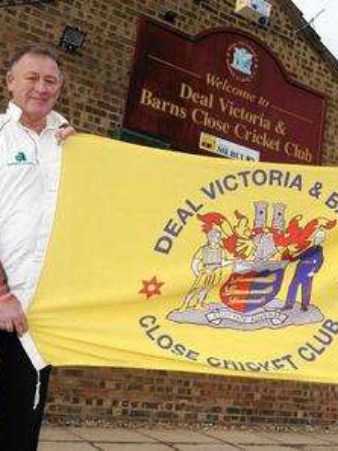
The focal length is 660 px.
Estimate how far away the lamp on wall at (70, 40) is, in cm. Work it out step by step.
Edges: (77, 27), (67, 52)
Physical size: about 24.8 cm
Size in the image = sqrt((77 - 67)^2 + (52 - 27)^2) = 27 px
Depth = focal length * physical size / size in the image = 660 * 24.8 / 27 = 606.2 cm
